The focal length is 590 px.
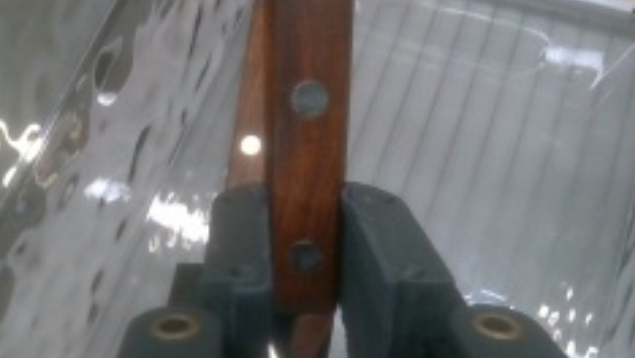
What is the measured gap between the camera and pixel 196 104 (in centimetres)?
20.9

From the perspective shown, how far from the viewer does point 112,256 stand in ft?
0.593

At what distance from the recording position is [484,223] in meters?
0.204

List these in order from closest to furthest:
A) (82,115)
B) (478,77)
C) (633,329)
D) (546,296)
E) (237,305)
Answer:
(237,305) < (82,115) < (633,329) < (546,296) < (478,77)

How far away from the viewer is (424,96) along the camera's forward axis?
8.68 inches

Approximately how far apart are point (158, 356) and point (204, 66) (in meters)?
0.157

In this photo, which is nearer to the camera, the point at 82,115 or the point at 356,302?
the point at 356,302

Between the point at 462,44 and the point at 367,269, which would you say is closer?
the point at 367,269

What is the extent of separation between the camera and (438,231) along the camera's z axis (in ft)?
0.665

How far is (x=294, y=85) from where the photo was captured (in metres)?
0.082

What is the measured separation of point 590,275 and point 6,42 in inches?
7.53

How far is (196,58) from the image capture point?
0.196 meters

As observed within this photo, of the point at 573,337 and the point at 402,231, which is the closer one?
the point at 402,231

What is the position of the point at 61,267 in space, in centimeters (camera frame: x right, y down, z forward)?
(-6.9, 2.4, 15.3)

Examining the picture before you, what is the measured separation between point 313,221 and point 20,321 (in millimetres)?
98

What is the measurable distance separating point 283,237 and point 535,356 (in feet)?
0.119

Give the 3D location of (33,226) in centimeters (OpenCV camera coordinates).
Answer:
(-6.8, 1.1, 13.6)

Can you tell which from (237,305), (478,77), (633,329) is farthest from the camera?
(478,77)

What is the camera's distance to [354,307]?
83 millimetres

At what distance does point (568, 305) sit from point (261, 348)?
15.0cm

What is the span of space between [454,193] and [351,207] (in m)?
0.129

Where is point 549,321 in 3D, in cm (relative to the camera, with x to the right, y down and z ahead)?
(7.2, 4.5, 19.2)

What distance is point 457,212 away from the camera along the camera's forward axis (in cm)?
20.5
